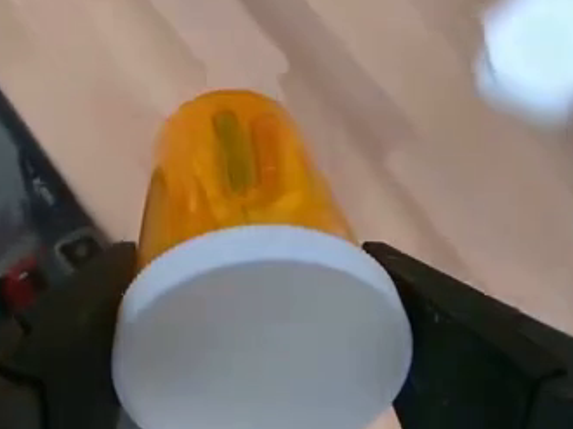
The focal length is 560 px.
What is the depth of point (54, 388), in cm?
6.1
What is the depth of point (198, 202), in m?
0.089
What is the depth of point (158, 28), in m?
0.391
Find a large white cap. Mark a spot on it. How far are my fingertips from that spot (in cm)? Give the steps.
Where the fingertips would meet: at (258, 264), depth ≈ 10.9 cm
Large white cap: at (263, 339), depth ≈ 7.9 cm
Forward = object depth - fingertip depth = 7.9 - 10.9 = -3.0 cm
Right of the fingertips ≈ -0.2 cm
Down from the fingertips ≈ 0.6 cm
Straight-line distance = √(forward² + right² + down²) = √((-3.0)² + (-0.2)² + 0.6²) = 3.1 cm
